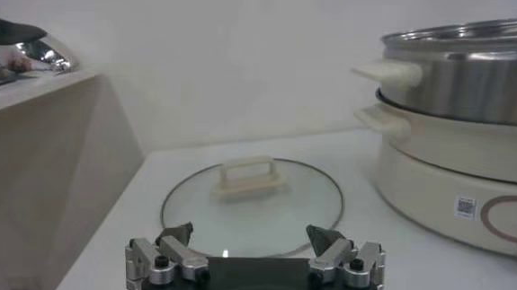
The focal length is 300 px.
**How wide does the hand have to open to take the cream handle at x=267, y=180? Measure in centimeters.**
5.1 cm

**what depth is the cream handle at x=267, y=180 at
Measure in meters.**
0.458 m

